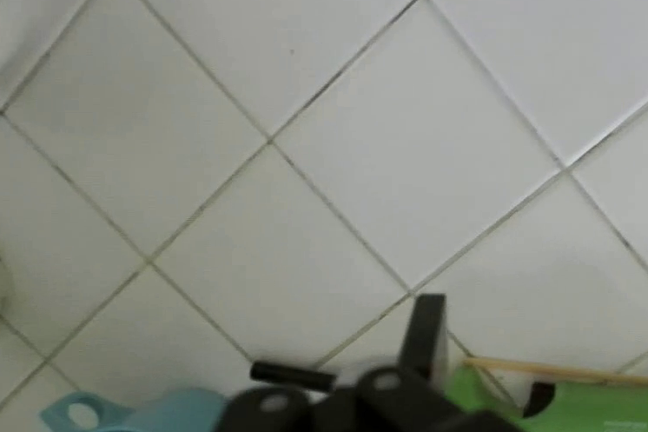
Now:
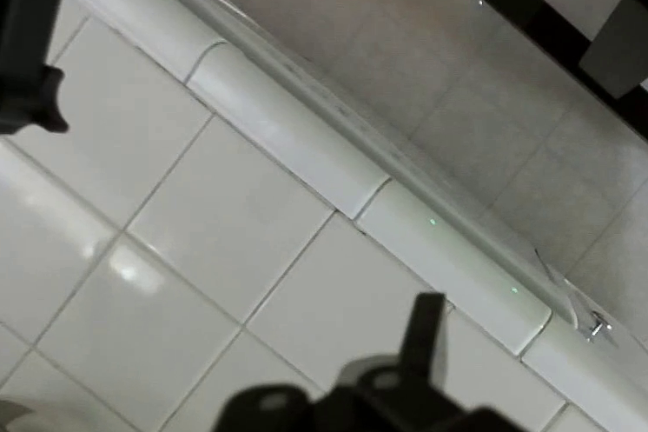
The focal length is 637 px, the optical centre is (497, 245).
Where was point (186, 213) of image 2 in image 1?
out of view
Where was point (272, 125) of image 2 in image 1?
out of view
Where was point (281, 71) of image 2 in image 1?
out of view
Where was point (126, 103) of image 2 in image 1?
out of view
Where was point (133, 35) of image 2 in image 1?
out of view
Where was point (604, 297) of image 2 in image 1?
out of view
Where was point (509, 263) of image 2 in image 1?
out of view
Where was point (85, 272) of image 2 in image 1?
out of view
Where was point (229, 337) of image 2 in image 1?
out of view
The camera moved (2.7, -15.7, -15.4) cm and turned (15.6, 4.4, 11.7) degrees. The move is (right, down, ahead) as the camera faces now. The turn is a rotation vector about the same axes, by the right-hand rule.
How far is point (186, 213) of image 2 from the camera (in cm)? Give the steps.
Same point in image 1: out of view, so can't triangulate
Depth by eye ≈ 46.2 cm
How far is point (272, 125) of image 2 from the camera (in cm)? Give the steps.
Same point in image 1: out of view, so can't triangulate
Depth by eye ≈ 45.8 cm
